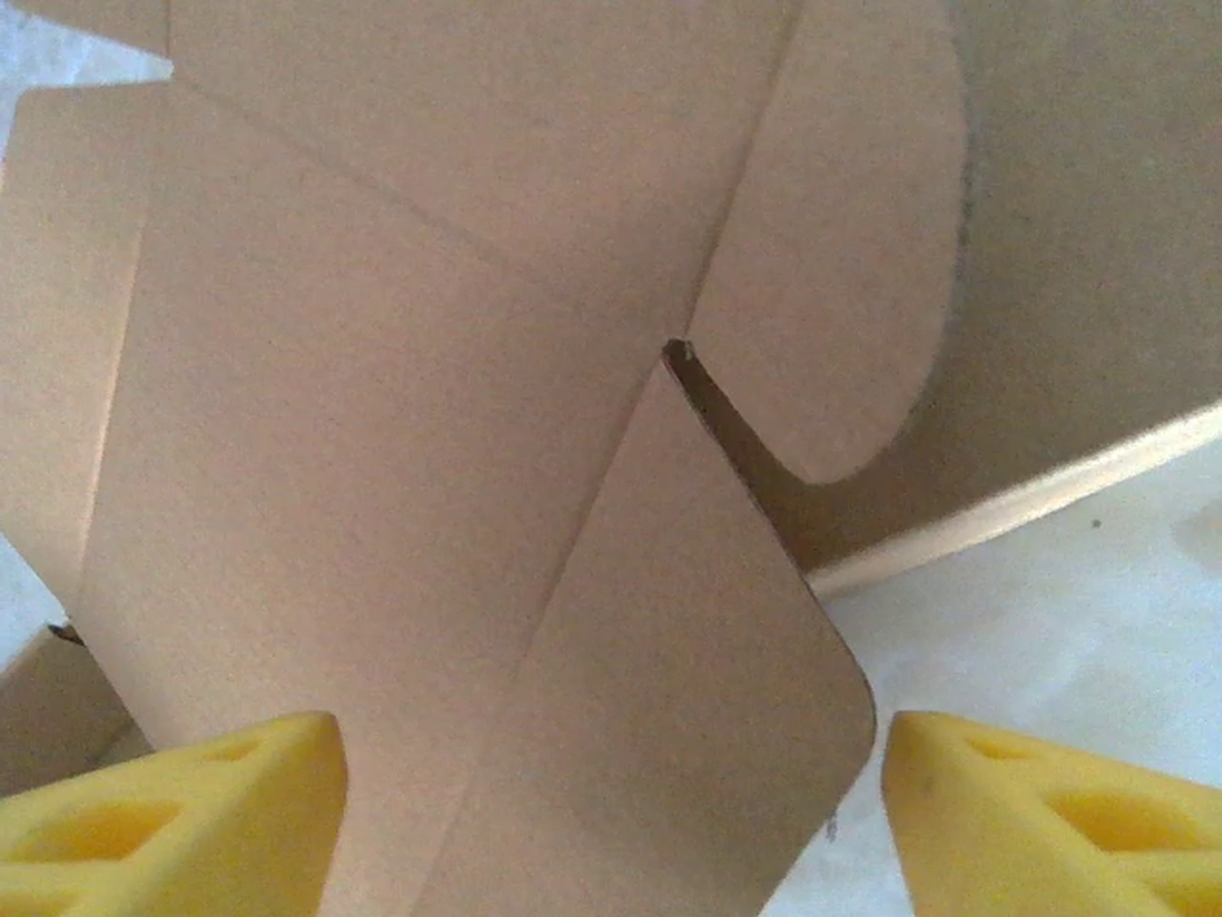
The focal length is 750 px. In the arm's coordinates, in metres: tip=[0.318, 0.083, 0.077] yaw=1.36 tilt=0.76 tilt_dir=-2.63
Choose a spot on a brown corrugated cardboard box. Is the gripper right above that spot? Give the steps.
Brown corrugated cardboard box: pixel (417, 488)
Spot straight below the gripper: (665, 728)
Gap right in the picture ≈ -0.047 m
Gap up in the picture ≈ 0.035 m
Picture right, in the arm's axes = (cos(yaw), sin(yaw)) = (cos(1.36), sin(1.36)) = (0.209, 0.978)
Picture up, in the arm's axes = (-sin(yaw), cos(yaw)) = (-0.978, 0.209)
Move = gap right · picture right + gap up · picture up = -0.047 · (0.209, 0.978) + 0.035 · (-0.978, 0.209) = (-0.044, -0.039) m
New position = tip + move = (0.318, 0.083) + (-0.044, -0.039) = (0.274, 0.044) m
Distance to move = √((-0.044)² + (-0.039)²) = 0.059 m
Lined up (within 0.02 m)? 0.059 ≥ 0.02, so no
